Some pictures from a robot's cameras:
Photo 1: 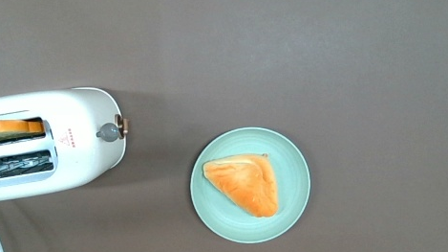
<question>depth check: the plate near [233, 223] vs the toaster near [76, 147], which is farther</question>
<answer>The plate</answer>
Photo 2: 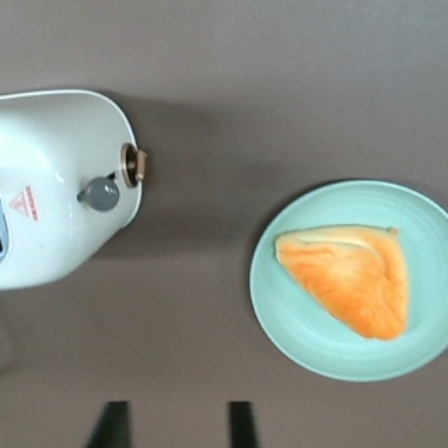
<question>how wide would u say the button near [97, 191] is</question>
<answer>Approx. 24 millimetres</answer>
